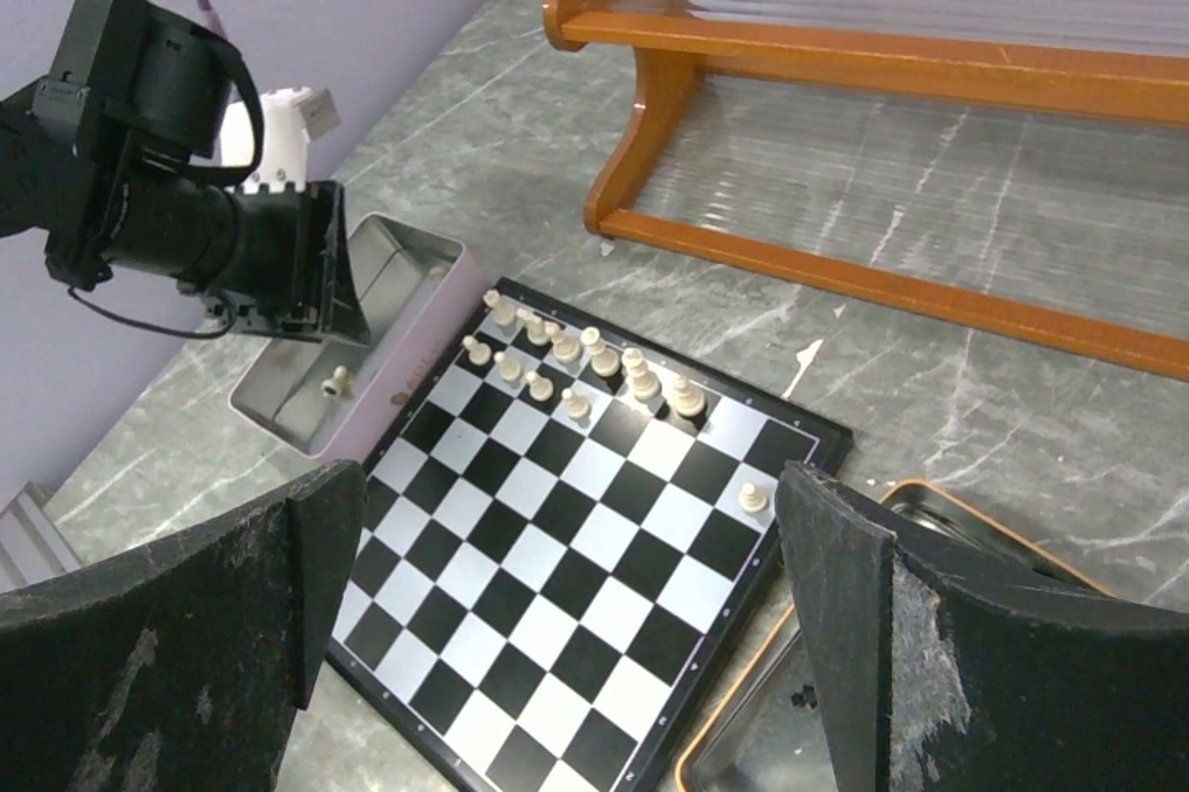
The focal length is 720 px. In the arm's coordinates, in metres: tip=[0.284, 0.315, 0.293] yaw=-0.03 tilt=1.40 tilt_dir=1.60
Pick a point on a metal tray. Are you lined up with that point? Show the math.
Metal tray: at (755, 751)
Spot straight below the gripper: (744, 674)
Gap right in the picture ≈ 0.000 m
Gap up in the picture ≈ -0.036 m
Picture right, in the arm's axes = (cos(yaw), sin(yaw)) = (cos(-0.03), sin(-0.03)) = (1.000, -0.030)
Picture up, in the arm's axes = (-sin(yaw), cos(yaw)) = (0.030, 1.000)
Move = gap right × picture right + gap up × picture up = 0.000 × (1.000, -0.030) + (-0.036) × (0.030, 1.000) = (-0.001, -0.036) m
Goal = tip + move = (0.284, 0.315) + (-0.001, -0.036) = (0.283, 0.279) m
Length of the move = √((-0.001)² + (-0.036)²) = 0.036 m
Lined up (within 0.02 m)? 0.036 ≥ 0.02, so no
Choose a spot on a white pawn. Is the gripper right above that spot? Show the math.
White pawn: at (643, 380)
Spot straight below the gripper: (744, 674)
Gap right in the picture ≈ -0.043 m
Gap up in the picture ≈ 0.173 m
Picture right, in the arm's axes = (cos(yaw), sin(yaw)) = (cos(-0.03), sin(-0.03)) = (1.000, -0.030)
Picture up, in the arm's axes = (-sin(yaw), cos(yaw)) = (0.030, 1.000)
Move = gap right × picture right + gap up × picture up = -0.043 × (1.000, -0.030) + 0.173 × (0.030, 1.000) = (-0.038, 0.174) m
Goal = tip + move = (0.284, 0.315) + (-0.038, 0.174) = (0.246, 0.489) m
Length of the move = √((-0.038)² + 0.174²) = 0.178 m
Lined up (within 0.02 m)? 0.178 ≥ 0.02, so no
